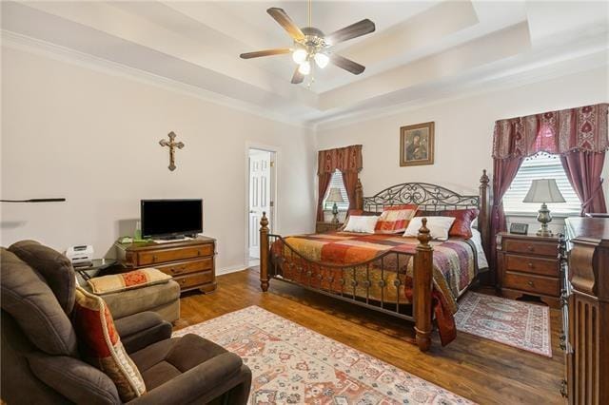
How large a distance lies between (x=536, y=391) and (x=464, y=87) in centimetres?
384

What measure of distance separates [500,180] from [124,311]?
4641 millimetres

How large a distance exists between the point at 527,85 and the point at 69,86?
5.67 metres

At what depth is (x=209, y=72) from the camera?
3.74 meters

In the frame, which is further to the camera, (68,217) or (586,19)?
(68,217)

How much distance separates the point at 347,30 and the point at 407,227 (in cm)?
268

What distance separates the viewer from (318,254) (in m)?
3.28

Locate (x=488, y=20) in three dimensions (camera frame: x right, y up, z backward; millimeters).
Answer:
(2000, 1980, -3082)

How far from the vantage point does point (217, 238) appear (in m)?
4.62

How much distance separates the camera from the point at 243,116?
16.2ft

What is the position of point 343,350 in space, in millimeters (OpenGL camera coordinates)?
(324, -1214, -2328)

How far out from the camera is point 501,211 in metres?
3.89

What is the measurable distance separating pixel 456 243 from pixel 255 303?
244 cm

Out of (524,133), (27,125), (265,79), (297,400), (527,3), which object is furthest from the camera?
(265,79)

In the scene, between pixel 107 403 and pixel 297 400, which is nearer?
pixel 107 403

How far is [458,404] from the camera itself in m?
1.72

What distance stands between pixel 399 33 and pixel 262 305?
3751 mm

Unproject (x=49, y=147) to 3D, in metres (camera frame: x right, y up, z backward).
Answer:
(-2.82, 0.61, -3.14)

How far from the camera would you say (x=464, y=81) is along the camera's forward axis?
3.98 metres

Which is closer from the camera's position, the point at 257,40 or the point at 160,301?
the point at 160,301

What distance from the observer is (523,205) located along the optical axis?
3818 millimetres

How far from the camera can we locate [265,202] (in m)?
5.73

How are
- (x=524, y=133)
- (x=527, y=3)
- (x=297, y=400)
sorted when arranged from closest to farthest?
(x=297, y=400)
(x=527, y=3)
(x=524, y=133)
